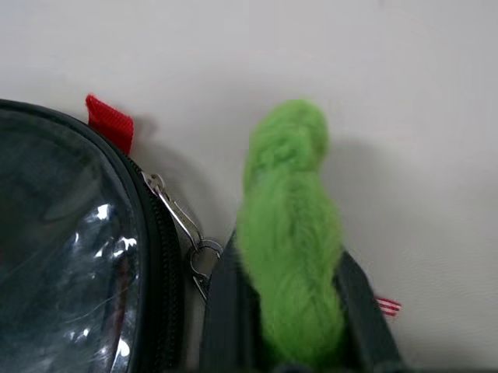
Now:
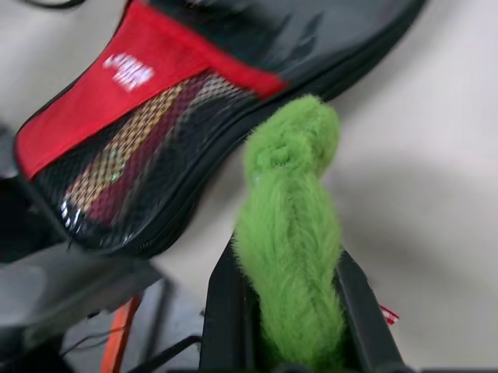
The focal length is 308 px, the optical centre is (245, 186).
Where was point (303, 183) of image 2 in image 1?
moved
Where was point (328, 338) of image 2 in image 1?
on the gripper
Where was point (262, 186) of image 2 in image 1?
moved
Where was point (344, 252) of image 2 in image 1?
on the gripper
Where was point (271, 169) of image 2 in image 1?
moved
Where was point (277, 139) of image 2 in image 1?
moved
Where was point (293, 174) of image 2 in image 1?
moved
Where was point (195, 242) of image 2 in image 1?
out of view
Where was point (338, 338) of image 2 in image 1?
on the gripper
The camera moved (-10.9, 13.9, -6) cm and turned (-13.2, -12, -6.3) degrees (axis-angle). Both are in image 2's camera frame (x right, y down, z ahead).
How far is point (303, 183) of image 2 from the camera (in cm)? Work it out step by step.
Same point in image 1: it moved, so can't triangulate
Estimated depth: about 6.3 cm
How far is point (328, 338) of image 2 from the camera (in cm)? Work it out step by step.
Same point in image 1: it moves with the camera, so can't triangulate
Estimated depth: about 5.6 cm
